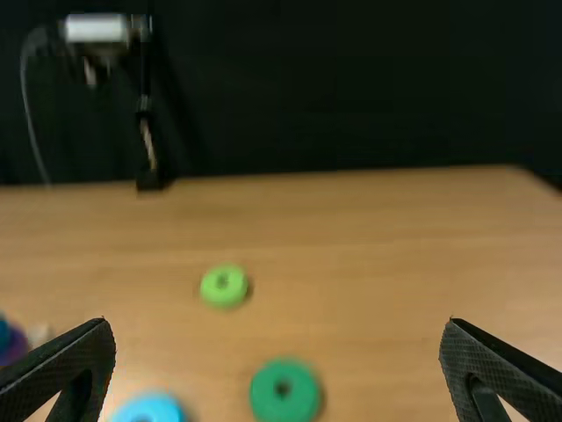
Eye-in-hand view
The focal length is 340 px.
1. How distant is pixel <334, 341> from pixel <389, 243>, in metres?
0.179 m
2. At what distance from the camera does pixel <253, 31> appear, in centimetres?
62.4 cm
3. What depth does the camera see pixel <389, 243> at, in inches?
18.0 in
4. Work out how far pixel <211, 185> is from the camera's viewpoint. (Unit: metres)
0.630 m
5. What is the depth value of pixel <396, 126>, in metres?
0.696 m
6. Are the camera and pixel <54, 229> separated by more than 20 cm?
yes
